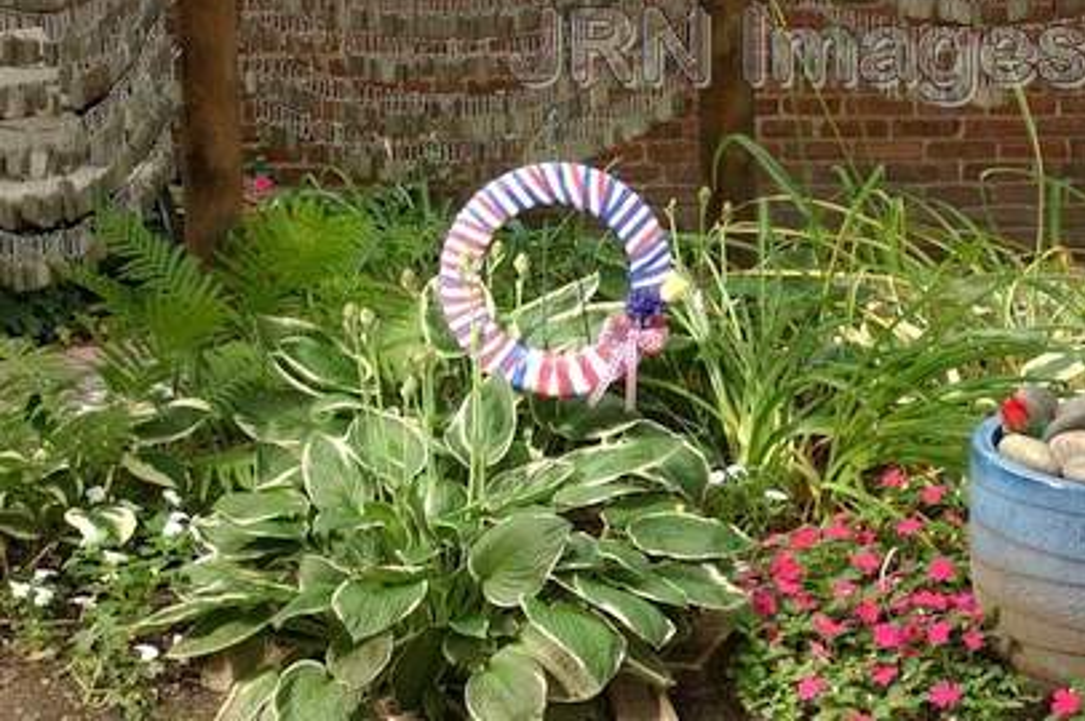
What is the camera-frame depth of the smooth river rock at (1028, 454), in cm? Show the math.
Opposite edges: (997, 444), (1058, 468)
Physical size across the view ≈ 9.8 cm
Size in the image = √((1058 - 997)² + (468 - 444)²) = 66 px
Focal length ≈ 2330 px
Distance from the camera = focal length × physical size / size in the image = 2330 × 9.8 / 66 = 346.0 cm
